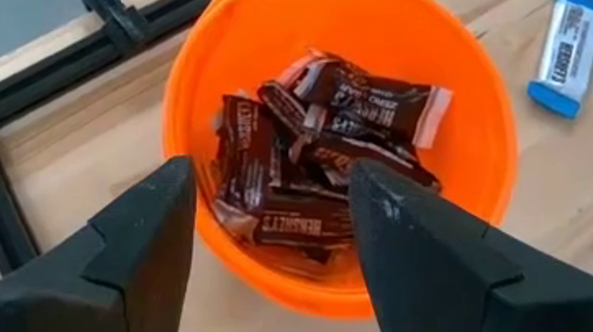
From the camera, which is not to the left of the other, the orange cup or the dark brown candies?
The orange cup
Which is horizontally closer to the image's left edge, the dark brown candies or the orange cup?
The dark brown candies
